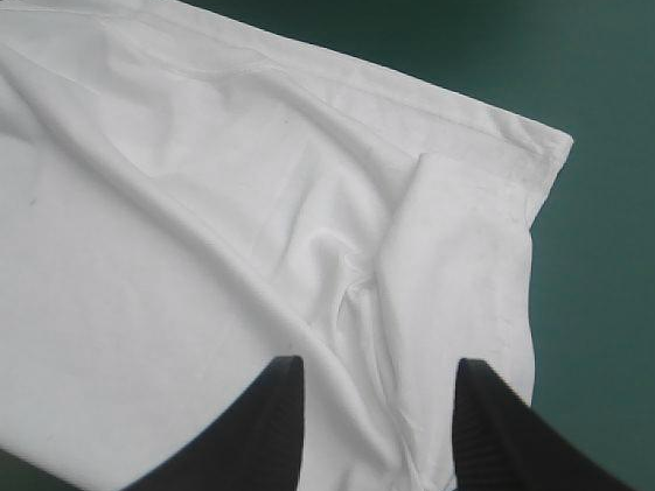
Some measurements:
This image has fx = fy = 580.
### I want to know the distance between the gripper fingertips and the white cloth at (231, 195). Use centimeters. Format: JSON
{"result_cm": 28.3}

